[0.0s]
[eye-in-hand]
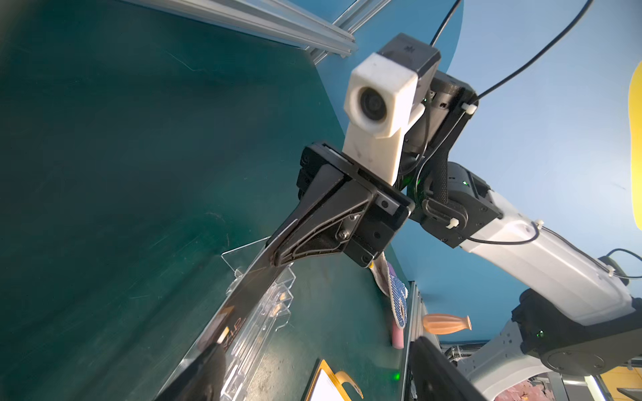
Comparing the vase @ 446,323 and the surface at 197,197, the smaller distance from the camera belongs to the surface at 197,197.
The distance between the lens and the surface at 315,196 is 6.5 in.
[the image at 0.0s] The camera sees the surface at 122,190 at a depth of 7.4 in.
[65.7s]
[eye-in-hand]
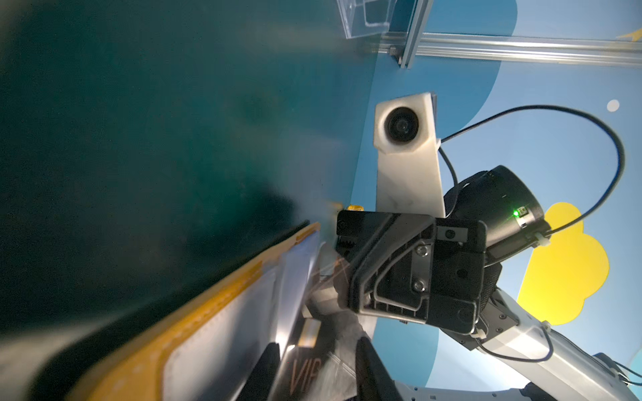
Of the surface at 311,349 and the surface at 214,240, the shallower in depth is the surface at 214,240.
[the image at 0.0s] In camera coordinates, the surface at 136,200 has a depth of 7.6 in.
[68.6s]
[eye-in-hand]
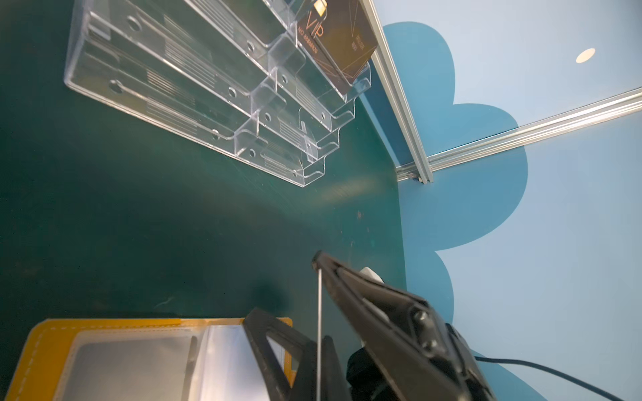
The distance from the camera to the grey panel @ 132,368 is 4.4 in.
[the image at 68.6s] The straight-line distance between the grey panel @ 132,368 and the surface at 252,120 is 6.5 in.
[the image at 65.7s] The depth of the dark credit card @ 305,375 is 3.4 in.
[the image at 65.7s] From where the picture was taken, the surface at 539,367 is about 9.6 in away.
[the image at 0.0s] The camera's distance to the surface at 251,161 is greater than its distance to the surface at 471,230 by 3.1 in.
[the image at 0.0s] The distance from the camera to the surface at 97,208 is 6.8 in.
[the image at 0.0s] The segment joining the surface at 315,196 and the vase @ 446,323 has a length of 29.1 in.
